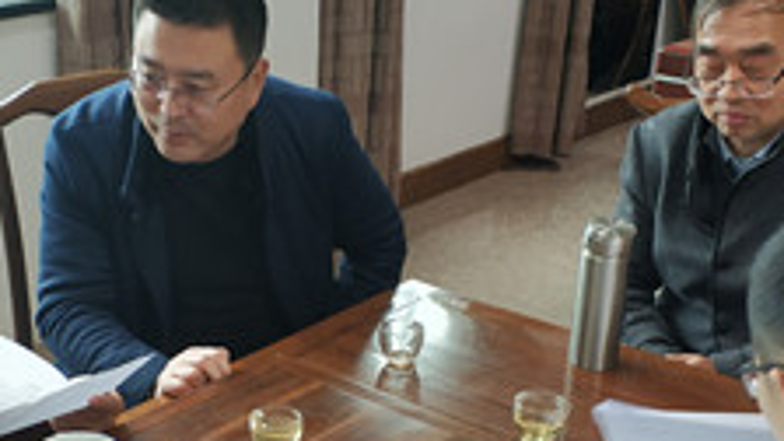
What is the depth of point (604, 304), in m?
1.838
